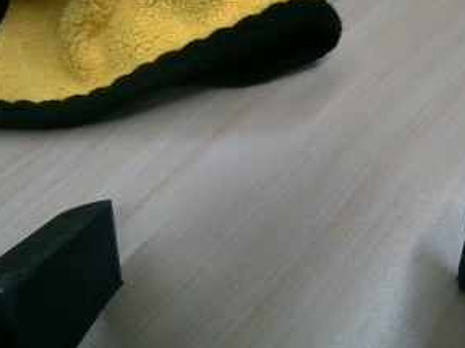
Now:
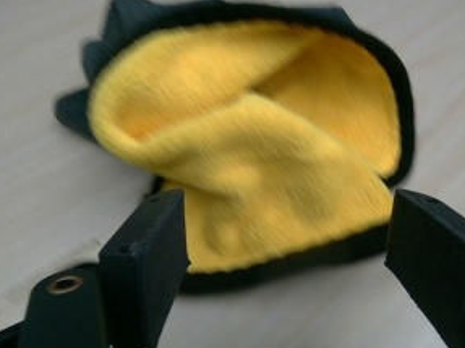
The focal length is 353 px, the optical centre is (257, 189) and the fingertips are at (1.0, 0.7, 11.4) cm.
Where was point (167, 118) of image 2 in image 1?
out of view
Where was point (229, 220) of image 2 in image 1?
[88, 33]
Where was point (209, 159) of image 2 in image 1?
out of view
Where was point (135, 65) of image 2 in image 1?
out of view
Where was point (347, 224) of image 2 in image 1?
[242, 10]
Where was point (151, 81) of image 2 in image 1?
out of view
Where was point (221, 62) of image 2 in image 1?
out of view
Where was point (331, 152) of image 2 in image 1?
out of view
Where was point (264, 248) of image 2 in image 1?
[136, 59]
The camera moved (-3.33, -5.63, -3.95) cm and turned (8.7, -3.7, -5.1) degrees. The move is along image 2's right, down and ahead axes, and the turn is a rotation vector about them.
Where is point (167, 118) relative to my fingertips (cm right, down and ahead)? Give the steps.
Same point in image 1: out of view, so can't triangulate
Estimated depth ≈ 16.4 cm
Right of the camera = (x - centre x) * depth / focal length = (167 - 257) * 16.4 / 353 = -4.2 cm
Down from the camera = (y - centre y) * depth / focal length = (118 - 189) * 16.4 / 353 = -3.3 cm
Offset = (right, down, depth) - fingertips = (-4.2, -3.3, 16.4) - (1.0, 0.7, 11.4) = (-5.2, -4.0, 5.0) cm
Between the fingers? no
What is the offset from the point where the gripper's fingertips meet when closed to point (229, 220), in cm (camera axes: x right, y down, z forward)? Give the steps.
Same point in image 1: (88, 33)
Lens distortion: small
With the camera's turn undone = (88, 33) rotated by (-8.7, 3.7, 5.1) degrees = (134, 85)
Shift in y = 85 - 220 = -135 px
Pixels from centre = 85 - 189 = -104 px
Depth = (focal length * move down - pixels from centre * move ahead) / shift = (353 * (-5.63) - (-104) * (-3.95)) / (-135) = (-1987.39 - 410.8) / (-135) = -2398.19 / (-135) = 17.8 cm
Right of the camera = (x - centre x) * depth / focal length = (229 - 257) * 17.8 / 353 = -1.4 cm
Down from the camera = (y - centre y) * depth / focal length = (220 - 189) * 17.8 / 353 = 1.6 cm
Offset = (right, down, depth) - fingertips = (-1.4, 1.6, 17.8) - (1.0, 0.7, 11.4) = (-2.4, 0.9, 6.4) cm
Between the fingers? no
